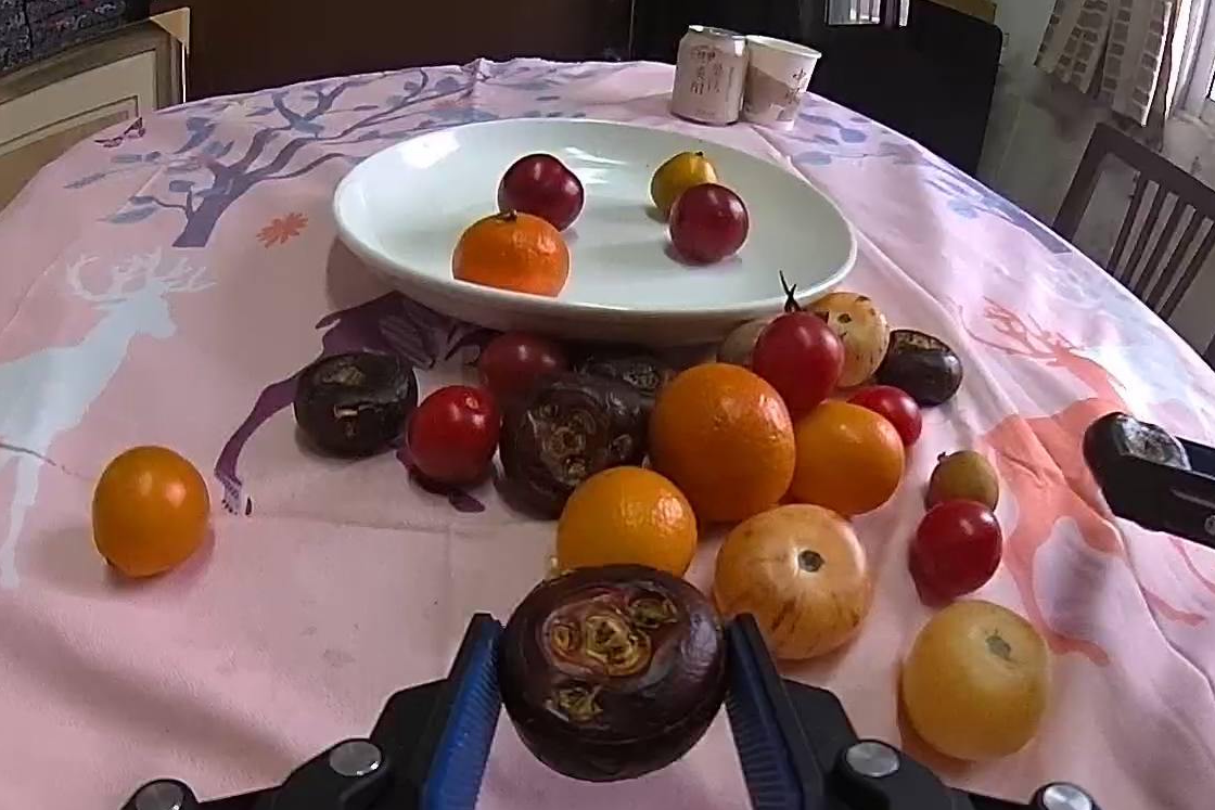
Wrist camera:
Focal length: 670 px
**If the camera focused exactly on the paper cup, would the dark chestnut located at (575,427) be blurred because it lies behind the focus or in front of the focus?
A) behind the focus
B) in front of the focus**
B

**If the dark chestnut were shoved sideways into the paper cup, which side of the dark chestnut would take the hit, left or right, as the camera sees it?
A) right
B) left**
A

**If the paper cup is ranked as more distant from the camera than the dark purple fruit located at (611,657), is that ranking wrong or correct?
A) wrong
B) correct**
B

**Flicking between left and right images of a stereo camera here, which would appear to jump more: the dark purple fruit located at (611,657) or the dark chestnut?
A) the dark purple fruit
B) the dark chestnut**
A

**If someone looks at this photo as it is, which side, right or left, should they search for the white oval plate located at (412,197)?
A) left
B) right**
A

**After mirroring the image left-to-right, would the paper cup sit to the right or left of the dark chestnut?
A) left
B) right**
A

